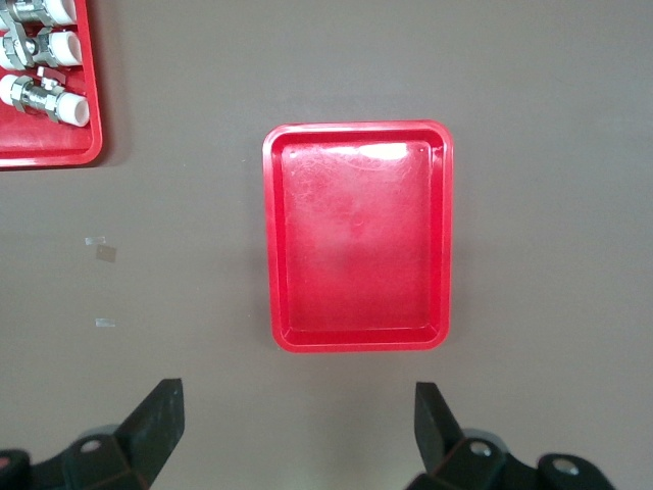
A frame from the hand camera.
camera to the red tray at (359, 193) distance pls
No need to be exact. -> 58 centimetres
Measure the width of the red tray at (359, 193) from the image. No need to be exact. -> 26 centimetres
